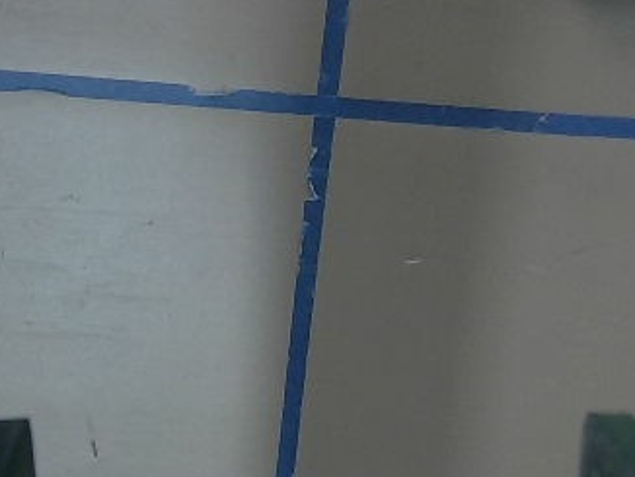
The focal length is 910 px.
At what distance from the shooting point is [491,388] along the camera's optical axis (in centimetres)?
47.6

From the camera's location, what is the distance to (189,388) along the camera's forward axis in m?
0.47

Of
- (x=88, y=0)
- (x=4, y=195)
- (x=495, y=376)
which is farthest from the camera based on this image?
(x=495, y=376)

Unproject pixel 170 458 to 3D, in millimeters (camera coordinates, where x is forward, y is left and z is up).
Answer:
(479, 78, -116)

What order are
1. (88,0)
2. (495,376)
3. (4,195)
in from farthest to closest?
(495,376) → (4,195) → (88,0)

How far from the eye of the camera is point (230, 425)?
474 millimetres

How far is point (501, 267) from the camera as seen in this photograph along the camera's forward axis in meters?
0.45

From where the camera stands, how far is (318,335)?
1.510 ft

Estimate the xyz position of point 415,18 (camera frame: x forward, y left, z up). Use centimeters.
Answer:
(41.2, -4.4, 9.9)

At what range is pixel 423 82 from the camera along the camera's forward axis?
42.2cm

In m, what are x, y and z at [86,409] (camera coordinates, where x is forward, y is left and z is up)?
(0.466, 0.120, -0.089)

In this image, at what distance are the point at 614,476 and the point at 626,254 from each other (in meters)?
0.34

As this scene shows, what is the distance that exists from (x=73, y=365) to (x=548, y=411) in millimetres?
245

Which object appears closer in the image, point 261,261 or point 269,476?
point 261,261

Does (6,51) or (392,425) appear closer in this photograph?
(6,51)

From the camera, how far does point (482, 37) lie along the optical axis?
0.42 m

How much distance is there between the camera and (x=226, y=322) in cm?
45.5

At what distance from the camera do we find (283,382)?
468 mm

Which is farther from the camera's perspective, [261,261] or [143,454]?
[143,454]

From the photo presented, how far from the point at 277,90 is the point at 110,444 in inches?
8.11

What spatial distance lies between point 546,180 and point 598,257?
0.05 metres

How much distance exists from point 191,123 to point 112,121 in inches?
1.47

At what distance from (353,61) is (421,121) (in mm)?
43
